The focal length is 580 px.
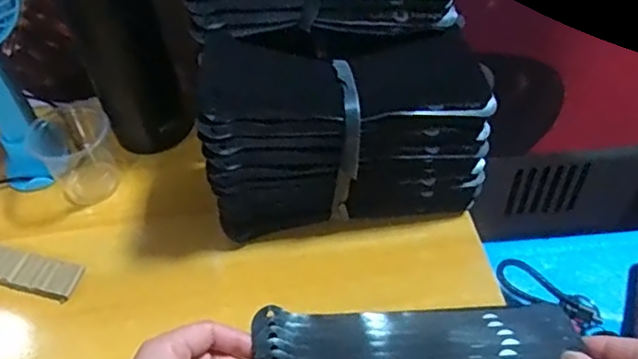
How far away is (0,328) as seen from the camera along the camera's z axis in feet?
1.38

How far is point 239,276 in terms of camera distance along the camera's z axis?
447 millimetres

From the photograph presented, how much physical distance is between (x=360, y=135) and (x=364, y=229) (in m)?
0.09

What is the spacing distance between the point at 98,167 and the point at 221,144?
182 mm

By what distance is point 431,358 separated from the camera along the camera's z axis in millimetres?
369

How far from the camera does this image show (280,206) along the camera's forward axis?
17.55 inches

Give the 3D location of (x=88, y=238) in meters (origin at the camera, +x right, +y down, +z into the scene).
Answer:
(-0.190, 0.049, 0.478)

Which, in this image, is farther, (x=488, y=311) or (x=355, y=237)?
(x=355, y=237)

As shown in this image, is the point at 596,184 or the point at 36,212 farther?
the point at 596,184

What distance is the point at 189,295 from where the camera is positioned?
437 mm

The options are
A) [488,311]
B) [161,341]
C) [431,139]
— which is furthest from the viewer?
[431,139]

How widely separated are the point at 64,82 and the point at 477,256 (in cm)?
45.6

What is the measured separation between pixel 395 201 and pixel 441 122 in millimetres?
76

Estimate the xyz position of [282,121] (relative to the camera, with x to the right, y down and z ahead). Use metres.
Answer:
(-0.025, -0.040, 0.398)

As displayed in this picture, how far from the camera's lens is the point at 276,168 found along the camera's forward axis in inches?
16.59

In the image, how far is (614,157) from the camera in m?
0.95

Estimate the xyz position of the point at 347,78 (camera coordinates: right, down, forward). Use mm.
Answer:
(21, -74, 429)

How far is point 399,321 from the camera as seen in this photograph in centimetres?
38.9

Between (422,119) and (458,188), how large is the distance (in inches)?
3.17

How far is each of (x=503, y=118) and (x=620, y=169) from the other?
0.37 meters

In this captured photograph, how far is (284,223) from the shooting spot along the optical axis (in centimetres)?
45.9

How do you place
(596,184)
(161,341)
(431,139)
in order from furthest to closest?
(596,184) > (431,139) > (161,341)
